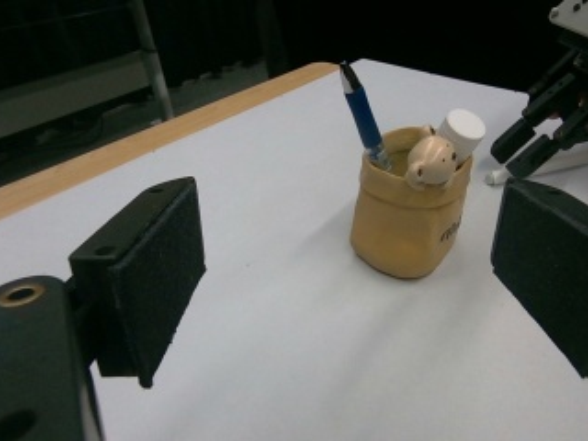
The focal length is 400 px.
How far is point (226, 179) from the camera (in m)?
0.391
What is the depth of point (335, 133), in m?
0.460
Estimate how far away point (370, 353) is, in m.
0.236
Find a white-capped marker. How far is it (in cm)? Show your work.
Pixel: (462, 133)
Edge pixels: (446, 117), (475, 146)
Size in the image = √((475 − 446)² + (146 − 117)²) = 41 px
Actual size ≈ 2.4 cm
Depth = focal length × actual size / size in the image = 400 × 2.4 / 41 = 23.4 cm
